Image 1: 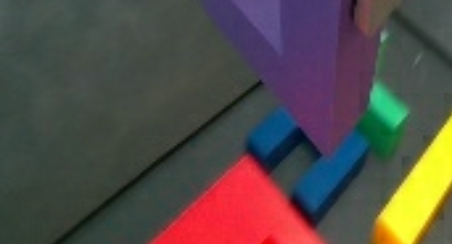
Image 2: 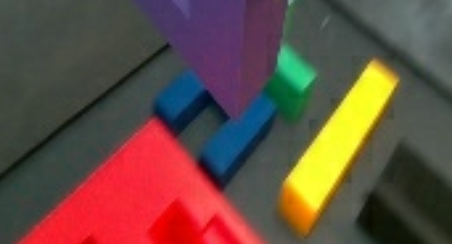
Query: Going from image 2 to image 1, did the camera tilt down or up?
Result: up
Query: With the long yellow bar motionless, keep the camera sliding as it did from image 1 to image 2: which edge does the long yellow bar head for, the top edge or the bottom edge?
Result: the top edge
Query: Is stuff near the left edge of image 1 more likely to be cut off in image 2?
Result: yes
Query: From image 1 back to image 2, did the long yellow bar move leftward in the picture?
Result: yes
